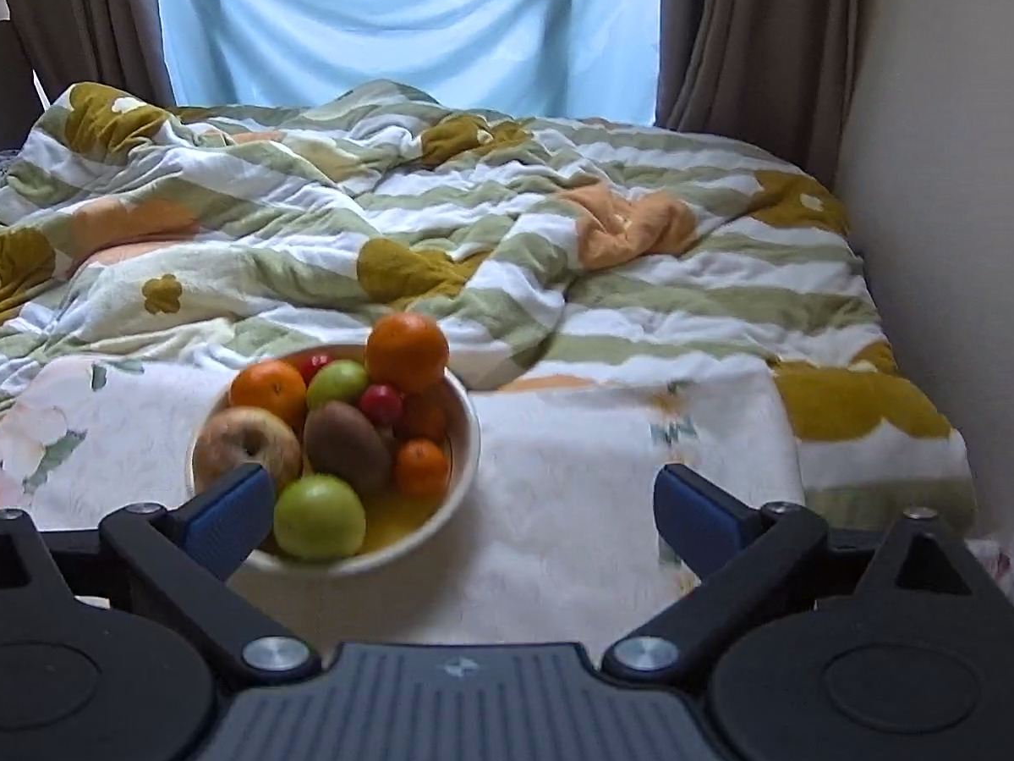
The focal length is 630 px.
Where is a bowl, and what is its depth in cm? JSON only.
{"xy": [400, 525], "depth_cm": 37.7}
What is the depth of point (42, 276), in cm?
93.9
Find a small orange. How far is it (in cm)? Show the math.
Pixel: (419, 467)
Edge pixels: (422, 438), (422, 495)
Apparent size = 495 - 438 = 57 px
Real size ≈ 3.6 cm
Distance = focal length · real size / apparent size = 630 · 3.6 / 57 = 39.8 cm
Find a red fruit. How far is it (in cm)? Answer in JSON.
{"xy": [381, 402], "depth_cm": 39.4}
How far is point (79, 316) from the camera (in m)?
0.820
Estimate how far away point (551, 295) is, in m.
0.825
